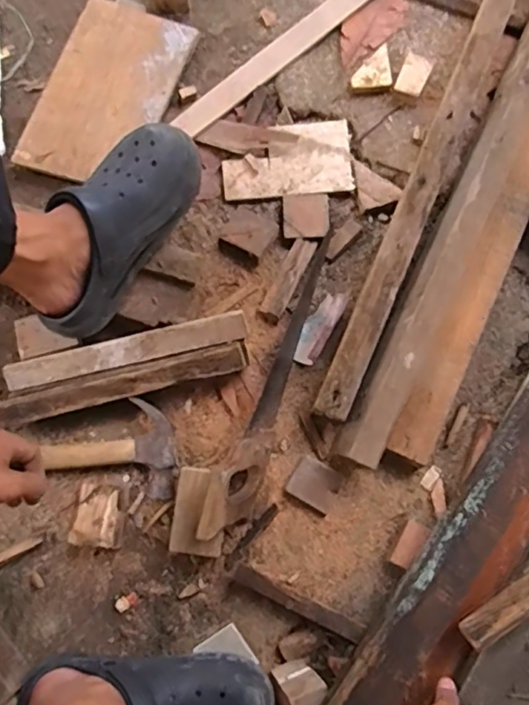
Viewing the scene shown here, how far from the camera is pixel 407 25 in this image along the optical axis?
87.2 cm

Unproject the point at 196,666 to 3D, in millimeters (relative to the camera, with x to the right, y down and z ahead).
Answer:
(-75, 345, 627)

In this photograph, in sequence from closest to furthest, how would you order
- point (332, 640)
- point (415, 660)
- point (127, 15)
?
point (415, 660) → point (332, 640) → point (127, 15)

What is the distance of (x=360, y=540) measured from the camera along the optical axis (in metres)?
0.709

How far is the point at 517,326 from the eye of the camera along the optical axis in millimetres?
768

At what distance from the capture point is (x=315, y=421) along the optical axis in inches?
29.33

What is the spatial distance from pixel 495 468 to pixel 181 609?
40.9 cm

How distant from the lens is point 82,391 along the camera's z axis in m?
0.709

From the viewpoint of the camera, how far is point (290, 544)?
0.707m

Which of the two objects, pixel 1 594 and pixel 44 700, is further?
pixel 1 594

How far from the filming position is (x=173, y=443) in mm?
730

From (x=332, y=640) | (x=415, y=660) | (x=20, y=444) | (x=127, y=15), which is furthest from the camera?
(x=127, y=15)

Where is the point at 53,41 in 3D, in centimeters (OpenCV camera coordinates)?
(-30.4, -44.5, 87.5)

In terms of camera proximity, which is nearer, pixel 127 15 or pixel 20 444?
pixel 20 444

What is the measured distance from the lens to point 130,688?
59.7 centimetres

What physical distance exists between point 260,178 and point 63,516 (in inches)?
20.32

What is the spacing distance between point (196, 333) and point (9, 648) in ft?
1.398

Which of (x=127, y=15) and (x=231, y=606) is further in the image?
(x=127, y=15)

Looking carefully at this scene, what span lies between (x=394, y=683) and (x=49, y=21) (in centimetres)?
98.4

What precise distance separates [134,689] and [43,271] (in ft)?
1.493

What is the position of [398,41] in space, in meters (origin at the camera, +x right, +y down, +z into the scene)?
(0.191, -0.439, 0.870)

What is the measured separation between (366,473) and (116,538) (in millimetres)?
312

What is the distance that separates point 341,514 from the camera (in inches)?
28.10
